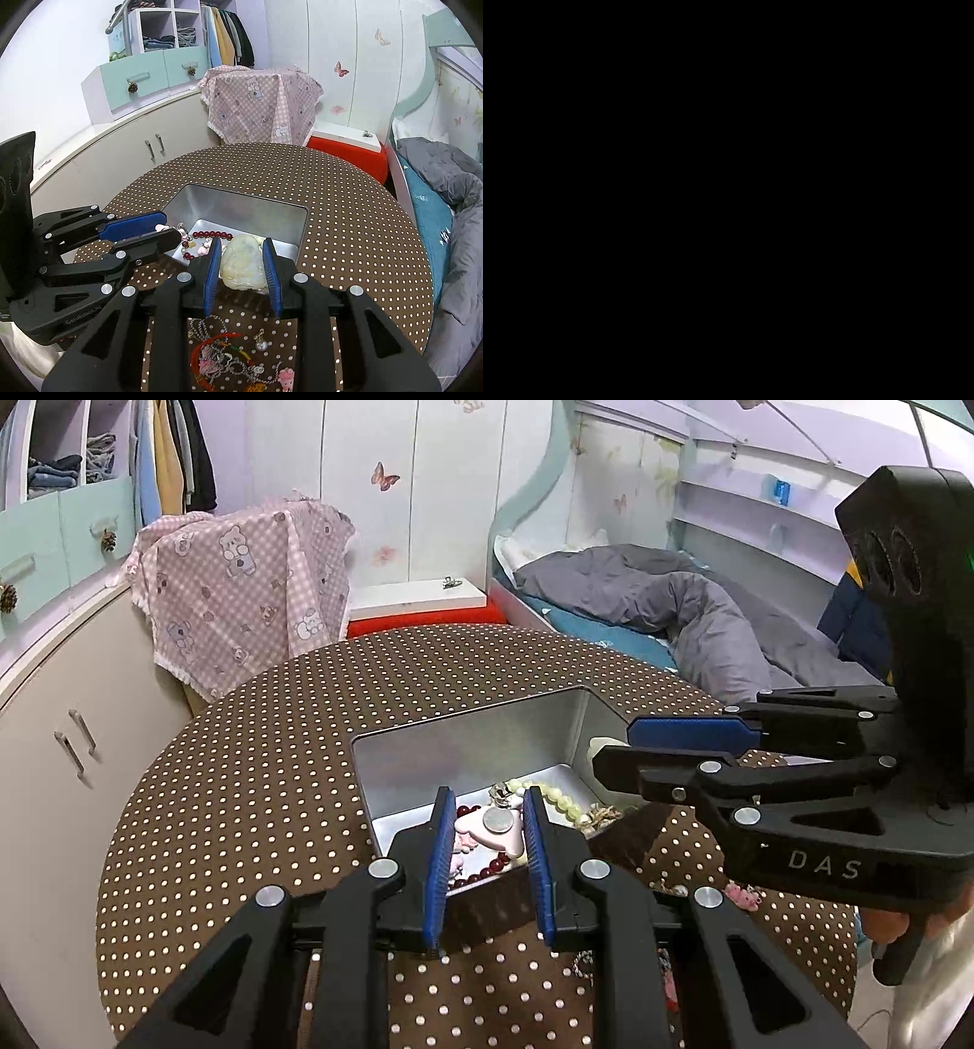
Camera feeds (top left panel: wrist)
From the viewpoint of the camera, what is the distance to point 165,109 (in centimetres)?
78.4

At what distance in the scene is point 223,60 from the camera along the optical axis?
1.00m

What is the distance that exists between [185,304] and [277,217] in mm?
143

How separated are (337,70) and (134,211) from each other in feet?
5.26

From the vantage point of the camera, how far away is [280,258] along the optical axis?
0.10 metres

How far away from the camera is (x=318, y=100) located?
3.914 feet

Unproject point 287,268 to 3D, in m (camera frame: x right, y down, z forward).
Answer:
(0.024, 0.036, 0.087)

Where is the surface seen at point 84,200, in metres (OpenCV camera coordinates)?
(-0.616, 0.013, 0.549)

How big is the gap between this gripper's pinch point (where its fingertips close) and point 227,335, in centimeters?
9.5

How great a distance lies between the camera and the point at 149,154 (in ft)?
2.59

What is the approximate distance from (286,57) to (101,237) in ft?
5.51

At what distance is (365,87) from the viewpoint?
3.421 feet

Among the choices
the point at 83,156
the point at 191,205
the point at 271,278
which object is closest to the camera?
the point at 271,278

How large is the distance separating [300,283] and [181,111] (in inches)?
39.25

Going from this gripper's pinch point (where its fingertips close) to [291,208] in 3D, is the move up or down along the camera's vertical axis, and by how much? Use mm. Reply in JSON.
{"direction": "up", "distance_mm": 25}

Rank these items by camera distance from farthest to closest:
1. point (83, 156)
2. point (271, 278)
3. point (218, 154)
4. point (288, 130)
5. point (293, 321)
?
1. point (288, 130)
2. point (83, 156)
3. point (218, 154)
4. point (293, 321)
5. point (271, 278)

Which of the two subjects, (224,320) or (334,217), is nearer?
(224,320)

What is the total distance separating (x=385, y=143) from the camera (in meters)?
1.17

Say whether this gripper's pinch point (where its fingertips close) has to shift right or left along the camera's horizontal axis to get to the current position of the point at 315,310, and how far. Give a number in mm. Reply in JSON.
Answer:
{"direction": "right", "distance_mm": 27}

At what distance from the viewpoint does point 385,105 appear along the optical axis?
3.367 ft

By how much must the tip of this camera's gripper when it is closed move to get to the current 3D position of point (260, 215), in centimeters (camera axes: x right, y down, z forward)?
(2.0, -1.6, 7.2)

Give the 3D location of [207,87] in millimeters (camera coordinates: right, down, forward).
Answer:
(-193, -633, 937)

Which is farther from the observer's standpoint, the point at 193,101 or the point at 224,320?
the point at 193,101

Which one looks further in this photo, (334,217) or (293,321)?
(334,217)

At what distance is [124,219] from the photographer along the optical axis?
12.5 cm

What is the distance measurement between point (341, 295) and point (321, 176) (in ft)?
0.91

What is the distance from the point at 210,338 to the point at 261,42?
1732 mm
